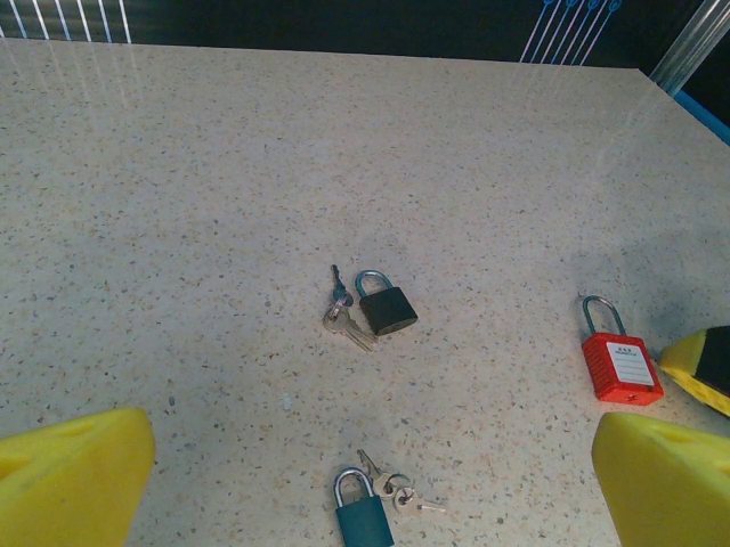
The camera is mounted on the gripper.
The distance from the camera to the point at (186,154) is 37.7 centimeters.
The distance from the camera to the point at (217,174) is 36.9 centimeters.
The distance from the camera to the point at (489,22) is 56.8 centimeters.
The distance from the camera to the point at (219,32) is 48.5 centimeters.
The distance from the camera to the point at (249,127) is 41.7 centimeters.
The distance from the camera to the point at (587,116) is 56.6 centimeters.
